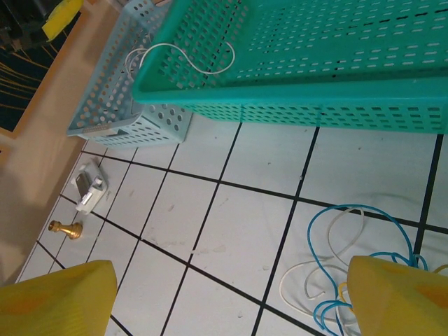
**Is the teal basket at pixel (338, 63) positioned less than 140mm from the arm's fingertips?**
no

**Approach-axis distance from fingertips to the light blue basket at pixel (141, 125), please.**
272mm

**With respect to the gripper, is the light blue basket at pixel (141, 125) located on the left or on the right?**
left

